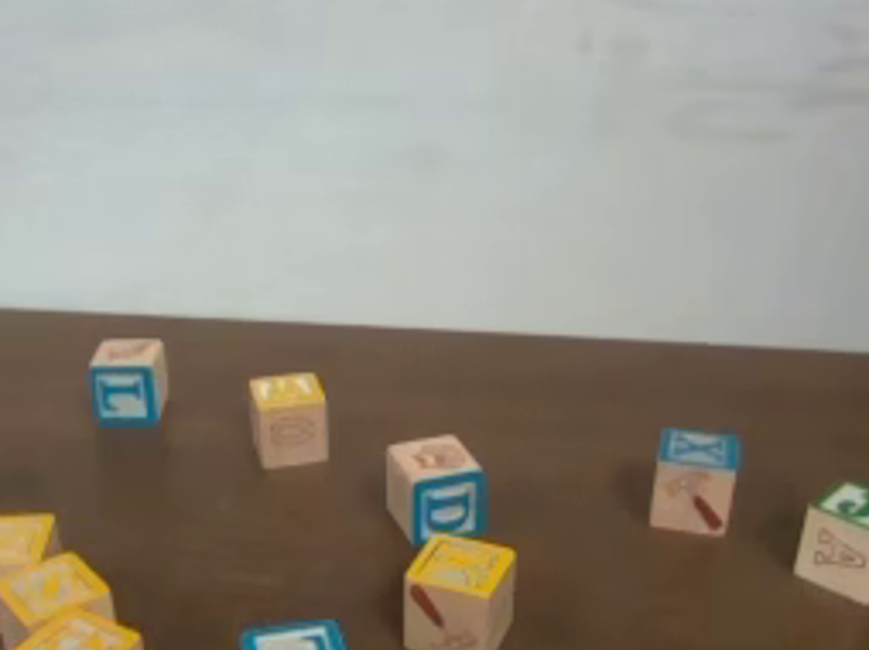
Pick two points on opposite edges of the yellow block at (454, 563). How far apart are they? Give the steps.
Physical size ≈ 3.0 cm
Edges: (419, 556), (503, 573)
Size in the image = √((503 − 419)² + (573 − 556)²) = 86 px
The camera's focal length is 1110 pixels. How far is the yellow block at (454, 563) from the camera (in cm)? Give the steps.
Distance = focal length × physical size ÷ size in the image = 1110 × 3.0 ÷ 86 = 38.7 cm
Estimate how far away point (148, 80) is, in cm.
60.2
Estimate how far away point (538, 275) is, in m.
0.624
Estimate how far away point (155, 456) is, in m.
0.521
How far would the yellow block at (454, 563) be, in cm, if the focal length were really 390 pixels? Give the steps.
Distance = focal length × physical size ÷ size in the image = 390 × 3.0 ÷ 86 = 13.6 cm
